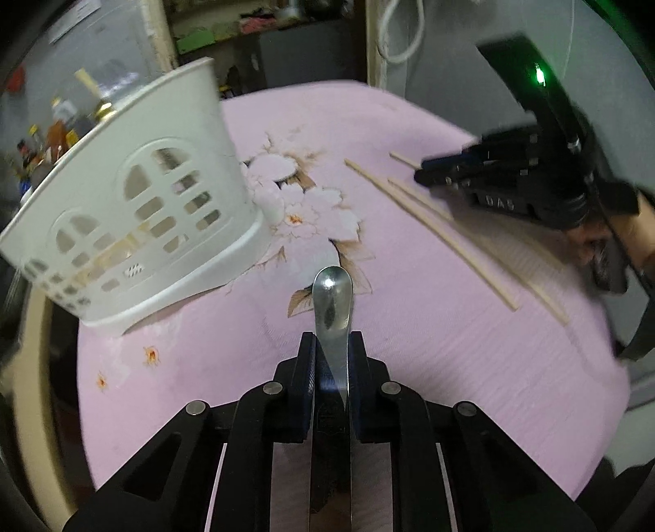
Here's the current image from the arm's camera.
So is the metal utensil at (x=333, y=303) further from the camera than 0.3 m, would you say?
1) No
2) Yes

1

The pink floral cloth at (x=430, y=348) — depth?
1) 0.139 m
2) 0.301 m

1

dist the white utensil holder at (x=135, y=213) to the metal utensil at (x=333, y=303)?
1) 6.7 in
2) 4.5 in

2

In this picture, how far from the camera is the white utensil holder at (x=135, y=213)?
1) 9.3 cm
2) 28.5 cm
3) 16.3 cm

1

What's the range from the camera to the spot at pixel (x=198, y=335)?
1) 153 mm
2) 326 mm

1

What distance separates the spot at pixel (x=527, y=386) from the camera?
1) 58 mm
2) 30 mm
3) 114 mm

3

